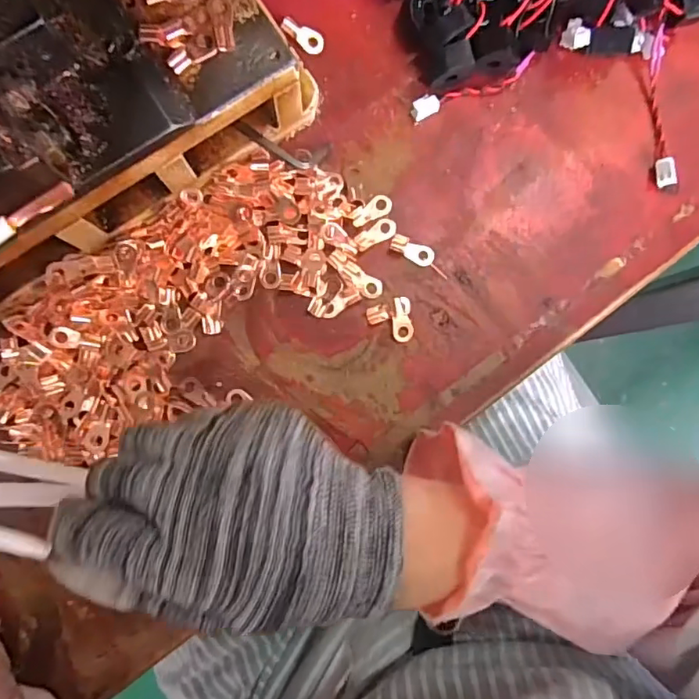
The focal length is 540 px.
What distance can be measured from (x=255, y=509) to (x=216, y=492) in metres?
0.014

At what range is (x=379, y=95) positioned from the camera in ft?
1.042

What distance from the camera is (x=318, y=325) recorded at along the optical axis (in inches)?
12.08

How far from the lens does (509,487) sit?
9.67 inches

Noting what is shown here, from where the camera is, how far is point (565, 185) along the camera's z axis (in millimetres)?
320

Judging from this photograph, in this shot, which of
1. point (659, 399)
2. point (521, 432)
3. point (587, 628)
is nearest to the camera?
point (587, 628)

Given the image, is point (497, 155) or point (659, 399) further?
point (659, 399)

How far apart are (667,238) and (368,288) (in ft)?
0.586

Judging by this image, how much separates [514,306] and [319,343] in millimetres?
115

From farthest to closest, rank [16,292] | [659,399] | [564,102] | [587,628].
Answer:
[659,399]
[564,102]
[16,292]
[587,628]

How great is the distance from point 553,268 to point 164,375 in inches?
9.07

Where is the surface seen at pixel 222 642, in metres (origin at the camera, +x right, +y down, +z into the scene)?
(-0.094, 0.217, 0.402)

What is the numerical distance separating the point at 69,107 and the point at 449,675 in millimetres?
339

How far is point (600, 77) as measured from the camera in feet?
1.061

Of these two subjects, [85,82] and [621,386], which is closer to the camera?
[85,82]

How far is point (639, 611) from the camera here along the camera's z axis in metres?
0.230

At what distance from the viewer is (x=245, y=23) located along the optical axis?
25.1 cm

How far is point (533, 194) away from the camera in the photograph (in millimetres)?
319

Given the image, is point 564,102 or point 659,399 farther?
point 659,399

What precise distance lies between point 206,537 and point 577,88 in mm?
319

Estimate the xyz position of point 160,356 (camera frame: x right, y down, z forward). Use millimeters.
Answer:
(-104, 4, 299)

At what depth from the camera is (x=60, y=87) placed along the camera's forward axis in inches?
9.29

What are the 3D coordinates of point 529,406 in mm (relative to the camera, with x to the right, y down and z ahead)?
(163, 52, 489)
